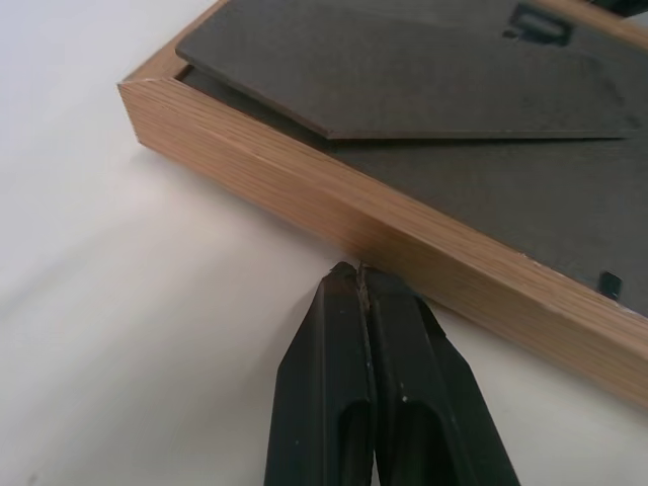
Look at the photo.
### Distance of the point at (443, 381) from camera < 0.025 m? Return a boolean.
false

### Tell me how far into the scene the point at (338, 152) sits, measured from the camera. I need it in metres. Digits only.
0.087

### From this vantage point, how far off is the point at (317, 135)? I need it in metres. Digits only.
0.089

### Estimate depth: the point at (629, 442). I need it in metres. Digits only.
0.098

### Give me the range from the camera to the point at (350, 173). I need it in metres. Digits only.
0.085

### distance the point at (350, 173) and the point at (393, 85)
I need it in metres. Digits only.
0.028

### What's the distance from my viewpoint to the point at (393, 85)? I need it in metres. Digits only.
0.096

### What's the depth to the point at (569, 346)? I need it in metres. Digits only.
0.084

